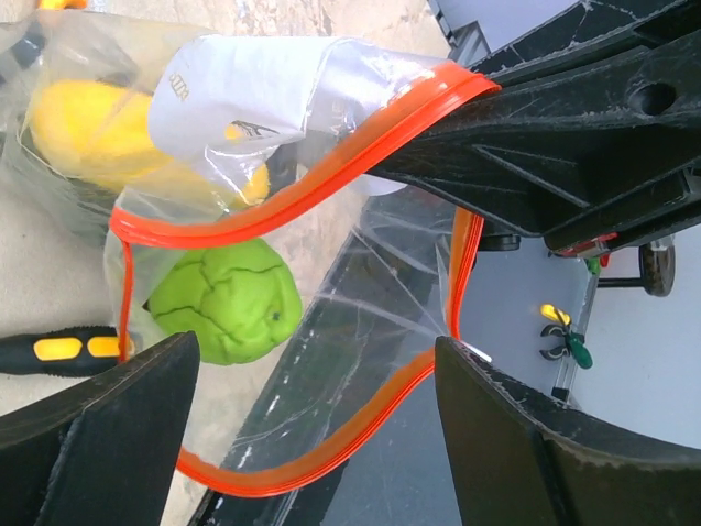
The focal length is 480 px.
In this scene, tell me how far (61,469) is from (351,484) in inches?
16.53

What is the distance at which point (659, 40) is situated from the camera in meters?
0.119

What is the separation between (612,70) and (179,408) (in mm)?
143

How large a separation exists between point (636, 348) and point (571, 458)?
8.912 ft

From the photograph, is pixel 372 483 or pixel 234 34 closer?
pixel 234 34

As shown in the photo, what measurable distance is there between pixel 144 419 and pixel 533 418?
0.265 ft

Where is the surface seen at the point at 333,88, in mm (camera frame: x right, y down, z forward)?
(-5, -47, 129)

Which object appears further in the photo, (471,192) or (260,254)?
(260,254)

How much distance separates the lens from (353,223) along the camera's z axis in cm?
46.7

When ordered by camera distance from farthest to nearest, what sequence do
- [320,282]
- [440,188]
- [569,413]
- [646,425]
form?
[646,425] → [320,282] → [440,188] → [569,413]

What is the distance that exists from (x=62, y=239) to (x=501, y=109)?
0.266 m

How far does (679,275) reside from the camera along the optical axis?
8.183 feet

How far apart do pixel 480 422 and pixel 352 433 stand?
0.113 metres

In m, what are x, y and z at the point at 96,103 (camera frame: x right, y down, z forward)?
(-0.114, -0.071, 0.208)

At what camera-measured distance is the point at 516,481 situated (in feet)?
0.267

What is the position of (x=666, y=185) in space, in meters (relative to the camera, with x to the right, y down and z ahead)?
(0.091, -0.022, 0.138)

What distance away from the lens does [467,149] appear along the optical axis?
0.138 meters

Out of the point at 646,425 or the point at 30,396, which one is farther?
the point at 646,425

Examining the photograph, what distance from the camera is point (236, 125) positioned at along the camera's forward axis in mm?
146

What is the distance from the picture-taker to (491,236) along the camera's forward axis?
0.420 meters

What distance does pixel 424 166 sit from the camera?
147 mm

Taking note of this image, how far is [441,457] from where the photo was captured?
56.1cm

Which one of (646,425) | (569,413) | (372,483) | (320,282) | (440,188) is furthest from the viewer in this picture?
(646,425)
